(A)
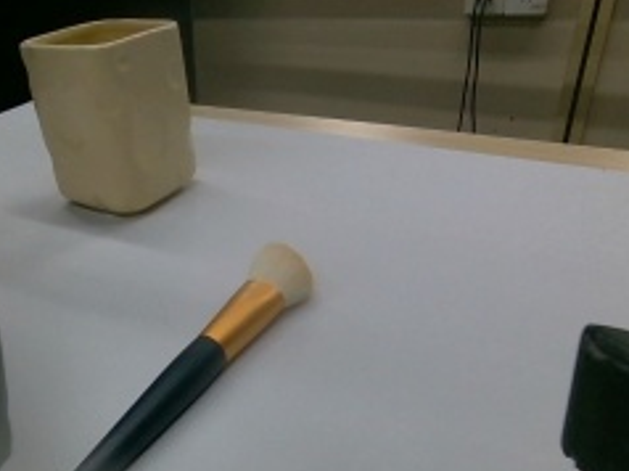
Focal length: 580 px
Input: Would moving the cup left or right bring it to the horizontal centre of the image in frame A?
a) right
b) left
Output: a) right
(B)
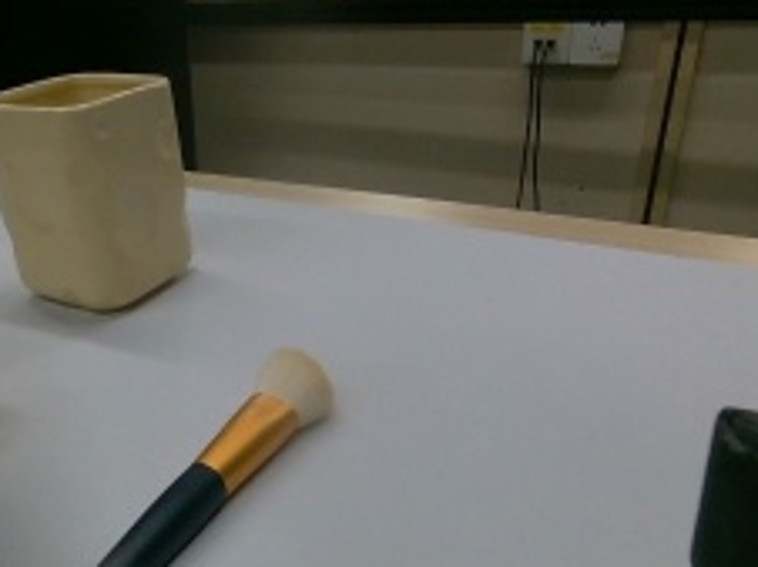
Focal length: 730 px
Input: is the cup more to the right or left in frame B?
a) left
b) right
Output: a) left
